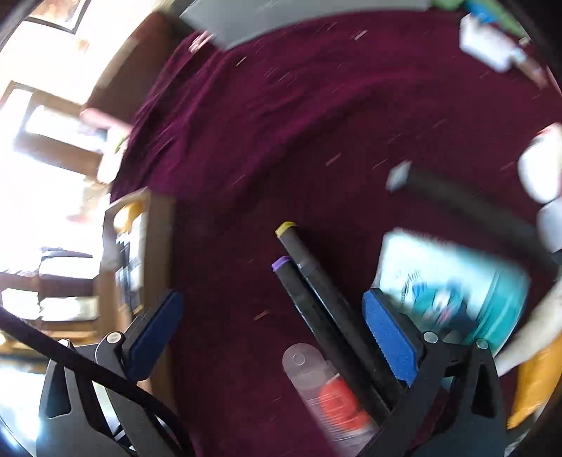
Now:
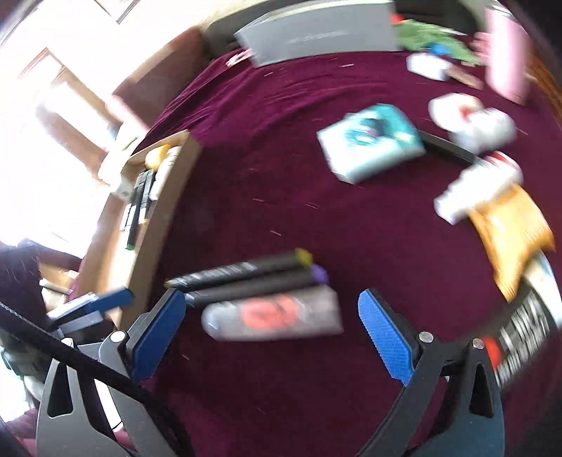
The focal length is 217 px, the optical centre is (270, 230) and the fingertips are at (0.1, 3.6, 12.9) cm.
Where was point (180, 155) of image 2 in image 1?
[150, 225]
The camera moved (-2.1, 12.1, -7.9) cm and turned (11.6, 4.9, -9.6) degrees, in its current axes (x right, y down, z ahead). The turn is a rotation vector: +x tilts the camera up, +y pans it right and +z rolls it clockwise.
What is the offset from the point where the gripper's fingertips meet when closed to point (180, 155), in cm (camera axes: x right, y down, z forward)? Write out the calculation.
In image 1: (150, 225)
Lens distortion: too large to triangulate
Depth by eye ≈ 26.3 cm
Right of the camera ≈ -12.1 cm
Down from the camera ≈ -10.2 cm
From the fingertips = (right, down, depth) − fingertips = (-12.1, -10.2, 26.3) − (0.1, 3.6, 12.9) = (-12.2, -13.8, 13.4) cm
Between the fingers? no
